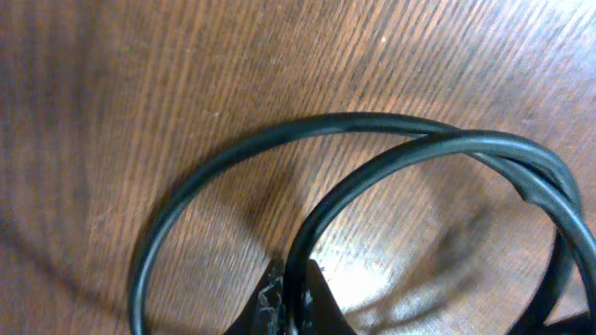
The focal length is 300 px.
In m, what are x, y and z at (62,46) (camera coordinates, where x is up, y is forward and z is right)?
(0.031, 0.076, -0.060)

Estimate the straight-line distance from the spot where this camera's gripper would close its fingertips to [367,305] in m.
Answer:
0.038

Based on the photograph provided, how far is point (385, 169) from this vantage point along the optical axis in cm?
8.3

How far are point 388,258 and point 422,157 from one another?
0.140 feet

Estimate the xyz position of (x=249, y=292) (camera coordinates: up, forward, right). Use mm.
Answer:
(-45, 109, -18)

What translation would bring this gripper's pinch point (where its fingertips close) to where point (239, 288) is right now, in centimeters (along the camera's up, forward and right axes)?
(-0.9, 1.3, -2.0)

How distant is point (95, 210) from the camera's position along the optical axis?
94mm

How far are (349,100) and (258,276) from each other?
0.222 ft

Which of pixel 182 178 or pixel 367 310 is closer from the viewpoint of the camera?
pixel 182 178

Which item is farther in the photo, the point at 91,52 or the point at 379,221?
the point at 379,221

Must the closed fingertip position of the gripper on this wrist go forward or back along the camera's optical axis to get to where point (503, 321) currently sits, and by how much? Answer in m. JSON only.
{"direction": "forward", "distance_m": 0.026}

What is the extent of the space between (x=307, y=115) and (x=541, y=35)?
6.5 centimetres

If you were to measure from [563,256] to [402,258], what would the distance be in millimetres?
53

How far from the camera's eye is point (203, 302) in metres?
0.111

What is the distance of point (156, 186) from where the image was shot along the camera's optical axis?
0.301ft

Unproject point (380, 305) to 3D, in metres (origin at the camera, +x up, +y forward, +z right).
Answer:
(-0.053, 0.115, 0.031)

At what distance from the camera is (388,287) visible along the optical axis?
0.111 meters

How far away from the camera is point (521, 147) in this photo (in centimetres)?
7.9

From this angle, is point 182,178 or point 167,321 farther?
point 167,321

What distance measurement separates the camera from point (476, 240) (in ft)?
0.343

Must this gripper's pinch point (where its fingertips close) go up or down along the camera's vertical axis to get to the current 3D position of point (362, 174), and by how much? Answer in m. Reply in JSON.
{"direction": "up", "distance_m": 0.032}

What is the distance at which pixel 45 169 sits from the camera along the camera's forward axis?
88 mm

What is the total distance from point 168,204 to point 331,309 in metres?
0.059

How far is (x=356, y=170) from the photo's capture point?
0.086 meters

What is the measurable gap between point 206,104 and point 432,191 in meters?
0.074
